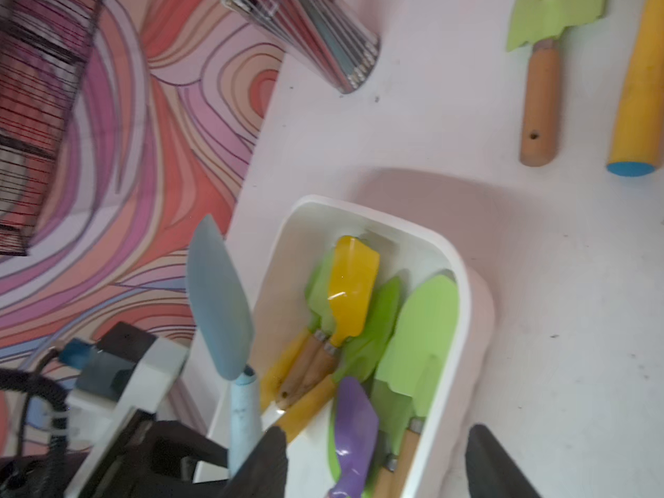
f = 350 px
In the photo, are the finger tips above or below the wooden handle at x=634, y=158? below
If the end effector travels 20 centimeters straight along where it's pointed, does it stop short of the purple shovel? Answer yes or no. no
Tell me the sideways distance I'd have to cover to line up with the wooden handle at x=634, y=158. right 15.2 centimeters
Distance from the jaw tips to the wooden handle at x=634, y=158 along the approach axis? 14.5 centimeters
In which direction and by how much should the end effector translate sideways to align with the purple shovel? left 1.8 centimeters
